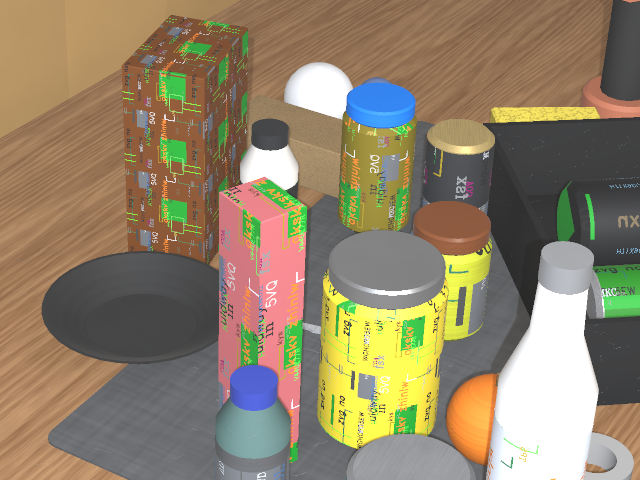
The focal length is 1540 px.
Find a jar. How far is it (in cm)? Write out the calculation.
Location: (381, 337)
Edges: (378, 438), (388, 230)
Apparent size = sqrt((388 - 378)^2 + (438 - 230)^2) = 208 px
Real size ≈ 14.3 cm
Depth = focal length * real size / apparent size = 1540 * 14.3 / 208 = 105.9 cm
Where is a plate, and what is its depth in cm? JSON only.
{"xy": [135, 307], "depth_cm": 121.0}
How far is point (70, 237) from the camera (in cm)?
130.2
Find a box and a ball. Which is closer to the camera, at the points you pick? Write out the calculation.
Box: at (183, 133), depth ≈ 120.2 cm
Ball: at (319, 89), depth ≈ 143.0 cm
Compare the depths: 120.2 < 143.0
Closer to the camera: box
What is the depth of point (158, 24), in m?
1.669
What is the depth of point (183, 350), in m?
1.156
